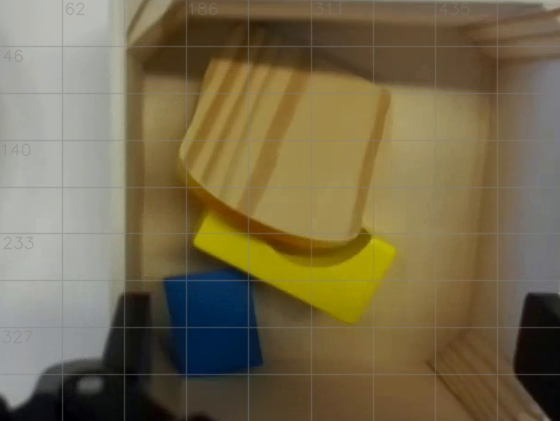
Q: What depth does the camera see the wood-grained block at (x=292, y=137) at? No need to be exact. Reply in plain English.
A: Looks like 21 centimeters.
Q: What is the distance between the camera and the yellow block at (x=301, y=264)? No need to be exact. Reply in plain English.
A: Its depth is about 22 centimeters.
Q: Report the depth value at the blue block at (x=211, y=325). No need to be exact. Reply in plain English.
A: About 23 centimeters.
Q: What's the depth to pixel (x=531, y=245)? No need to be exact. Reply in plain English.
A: That's 22 centimeters.
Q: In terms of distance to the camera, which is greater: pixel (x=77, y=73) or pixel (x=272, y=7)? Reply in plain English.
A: Pixel (x=77, y=73) is more distant.
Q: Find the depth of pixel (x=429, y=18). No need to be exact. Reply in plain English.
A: I'd estimate 22 centimeters.
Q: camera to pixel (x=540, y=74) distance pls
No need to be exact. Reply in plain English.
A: It's 22 centimeters away.
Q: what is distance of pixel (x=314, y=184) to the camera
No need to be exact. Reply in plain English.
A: Estimated at 21 centimeters.
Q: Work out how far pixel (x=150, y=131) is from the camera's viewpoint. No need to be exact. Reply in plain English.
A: Around 24 centimeters.
